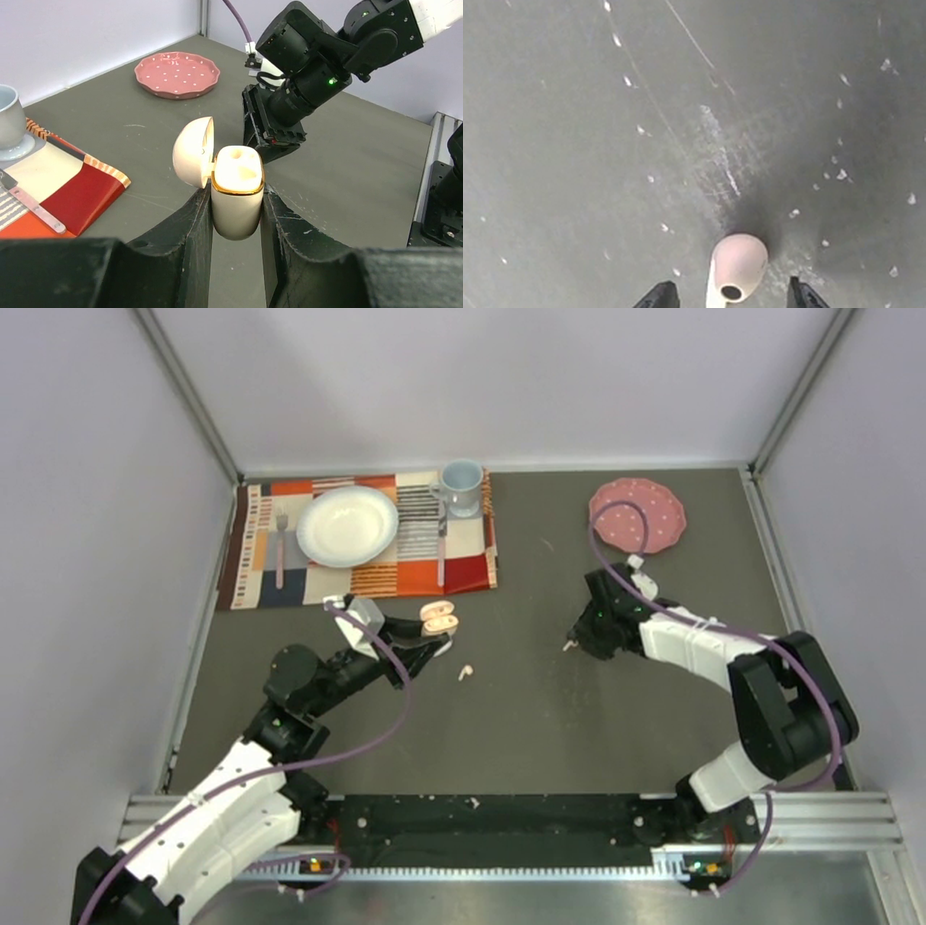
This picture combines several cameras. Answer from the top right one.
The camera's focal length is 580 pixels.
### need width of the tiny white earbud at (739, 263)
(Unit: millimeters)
About 14 millimeters.

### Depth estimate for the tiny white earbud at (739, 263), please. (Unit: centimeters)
I'd say 15.4 centimeters.

